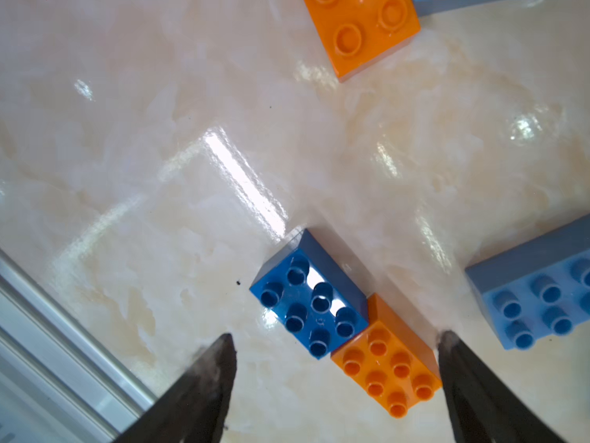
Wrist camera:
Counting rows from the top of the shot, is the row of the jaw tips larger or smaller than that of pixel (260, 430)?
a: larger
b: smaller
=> b
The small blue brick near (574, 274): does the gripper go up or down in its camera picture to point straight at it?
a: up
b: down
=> a
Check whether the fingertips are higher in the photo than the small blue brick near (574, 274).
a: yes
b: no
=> b
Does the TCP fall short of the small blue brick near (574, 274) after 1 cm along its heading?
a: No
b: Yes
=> b
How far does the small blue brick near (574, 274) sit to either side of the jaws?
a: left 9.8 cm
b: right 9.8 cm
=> b
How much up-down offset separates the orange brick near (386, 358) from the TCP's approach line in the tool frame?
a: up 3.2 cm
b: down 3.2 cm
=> b
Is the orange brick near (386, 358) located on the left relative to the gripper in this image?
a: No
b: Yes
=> a
